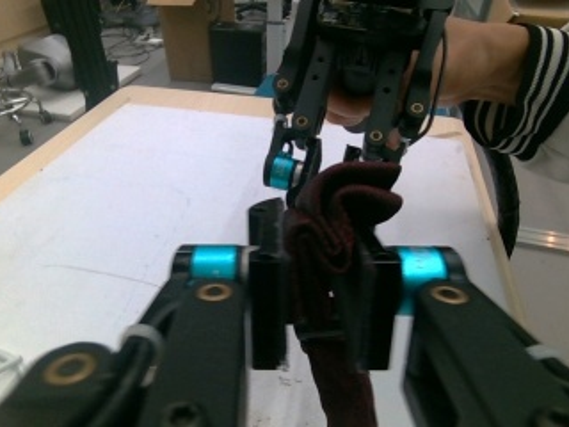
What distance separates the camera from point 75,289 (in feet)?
1.05

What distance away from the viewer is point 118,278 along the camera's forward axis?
33.0 cm

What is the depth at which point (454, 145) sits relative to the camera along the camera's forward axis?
1.709ft

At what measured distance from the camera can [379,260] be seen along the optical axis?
3.18 inches

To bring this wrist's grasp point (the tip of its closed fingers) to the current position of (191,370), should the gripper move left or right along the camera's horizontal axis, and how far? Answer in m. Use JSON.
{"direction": "left", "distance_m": 0.018}

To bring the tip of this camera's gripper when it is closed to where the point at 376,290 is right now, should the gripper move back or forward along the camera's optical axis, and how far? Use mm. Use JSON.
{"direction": "back", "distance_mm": 33}

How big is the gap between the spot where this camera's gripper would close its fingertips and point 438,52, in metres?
0.16

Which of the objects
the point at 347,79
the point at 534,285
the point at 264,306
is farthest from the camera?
the point at 534,285

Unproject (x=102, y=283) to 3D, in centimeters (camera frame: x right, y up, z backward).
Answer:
(-15.7, -6.0, -32.5)

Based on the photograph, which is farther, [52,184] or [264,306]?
[52,184]

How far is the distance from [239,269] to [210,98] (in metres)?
0.63

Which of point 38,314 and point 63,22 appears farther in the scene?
point 63,22

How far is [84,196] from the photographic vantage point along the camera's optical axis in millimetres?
415

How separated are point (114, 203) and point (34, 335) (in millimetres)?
161

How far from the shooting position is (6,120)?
1.92 m

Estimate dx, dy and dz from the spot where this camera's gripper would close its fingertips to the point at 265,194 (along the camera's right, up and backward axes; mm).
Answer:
(-26, 28, -311)

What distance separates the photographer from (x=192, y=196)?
42.0 cm

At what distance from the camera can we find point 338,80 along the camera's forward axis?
0.698ft

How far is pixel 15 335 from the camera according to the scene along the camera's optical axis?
0.28m

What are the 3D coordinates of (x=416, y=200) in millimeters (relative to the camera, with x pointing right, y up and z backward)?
(144, 15, -427)

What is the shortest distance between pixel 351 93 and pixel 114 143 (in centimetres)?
39.2

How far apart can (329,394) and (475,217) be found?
0.36 metres

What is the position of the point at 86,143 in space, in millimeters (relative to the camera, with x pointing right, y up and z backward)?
(-265, 94, -503)

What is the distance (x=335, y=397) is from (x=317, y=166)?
106 millimetres

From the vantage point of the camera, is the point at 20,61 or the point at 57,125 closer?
the point at 57,125

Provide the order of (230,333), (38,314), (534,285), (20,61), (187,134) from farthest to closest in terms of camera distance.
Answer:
(20,61) > (534,285) > (187,134) > (38,314) > (230,333)

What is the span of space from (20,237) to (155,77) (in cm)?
223.5
